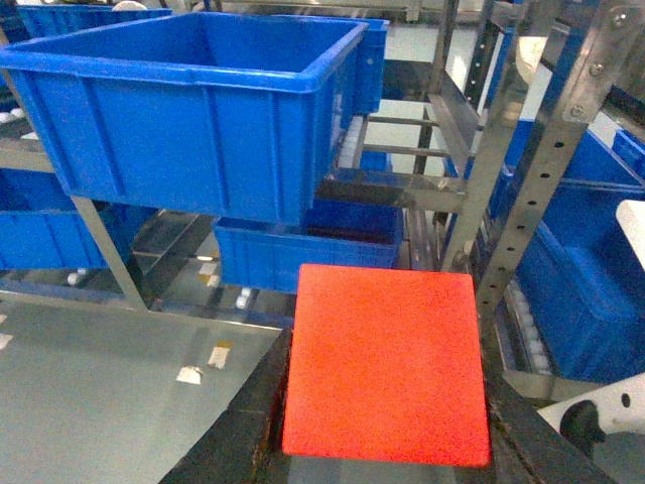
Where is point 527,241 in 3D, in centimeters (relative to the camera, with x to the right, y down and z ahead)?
(32.6, -1.7, 67.5)

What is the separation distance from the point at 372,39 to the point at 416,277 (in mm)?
816

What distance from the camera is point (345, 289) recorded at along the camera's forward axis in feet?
0.26

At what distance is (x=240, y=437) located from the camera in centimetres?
6.5

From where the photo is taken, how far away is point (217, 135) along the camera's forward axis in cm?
41.2

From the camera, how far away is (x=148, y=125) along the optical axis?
42.1 centimetres

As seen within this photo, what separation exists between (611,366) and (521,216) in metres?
0.31

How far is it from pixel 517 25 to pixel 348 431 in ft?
1.68

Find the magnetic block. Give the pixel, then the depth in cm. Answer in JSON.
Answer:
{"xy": [383, 353], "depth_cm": 7.5}

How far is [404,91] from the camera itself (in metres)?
1.17

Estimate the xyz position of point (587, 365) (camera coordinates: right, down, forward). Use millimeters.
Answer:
(438, 196, 692)

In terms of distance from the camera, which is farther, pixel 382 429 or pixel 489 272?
pixel 489 272

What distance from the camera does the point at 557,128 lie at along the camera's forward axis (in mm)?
533

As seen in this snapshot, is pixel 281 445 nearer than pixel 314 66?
Yes

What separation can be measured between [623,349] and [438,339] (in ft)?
2.48

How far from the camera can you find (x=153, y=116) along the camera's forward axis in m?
0.41

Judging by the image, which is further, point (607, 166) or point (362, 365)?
point (607, 166)

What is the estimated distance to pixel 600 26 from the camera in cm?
44.7
